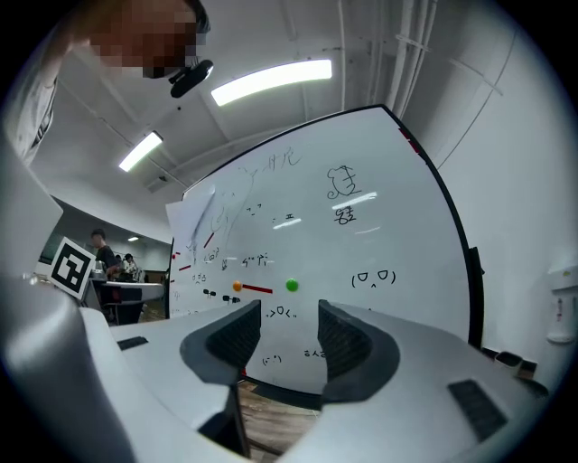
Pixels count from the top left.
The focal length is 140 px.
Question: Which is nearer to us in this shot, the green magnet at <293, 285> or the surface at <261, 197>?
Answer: green magnet at <293, 285>

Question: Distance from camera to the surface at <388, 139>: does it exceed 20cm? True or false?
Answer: true

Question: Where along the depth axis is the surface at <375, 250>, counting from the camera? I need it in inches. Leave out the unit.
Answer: 10.5

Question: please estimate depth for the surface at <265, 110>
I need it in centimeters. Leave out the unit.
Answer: 168.1

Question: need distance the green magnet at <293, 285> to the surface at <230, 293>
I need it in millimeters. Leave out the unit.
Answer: 218

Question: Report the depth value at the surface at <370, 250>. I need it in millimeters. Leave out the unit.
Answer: 270

